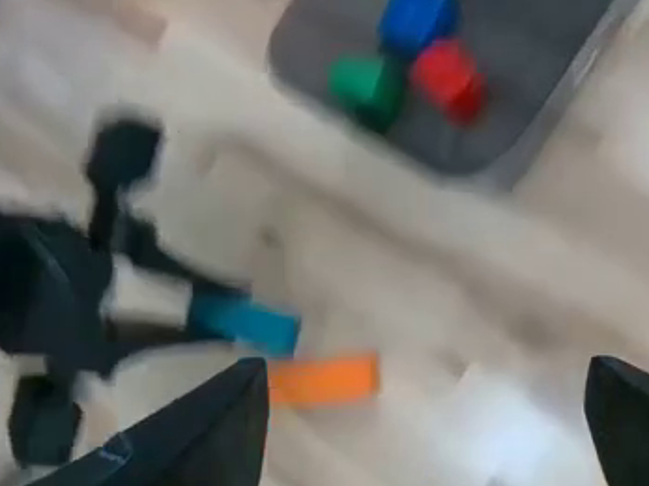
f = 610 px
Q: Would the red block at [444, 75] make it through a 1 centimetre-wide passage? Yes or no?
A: no
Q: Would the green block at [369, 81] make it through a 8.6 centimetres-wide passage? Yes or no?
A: yes
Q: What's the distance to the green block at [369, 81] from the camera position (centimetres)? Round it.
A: 34
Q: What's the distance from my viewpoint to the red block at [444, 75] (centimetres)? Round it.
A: 33
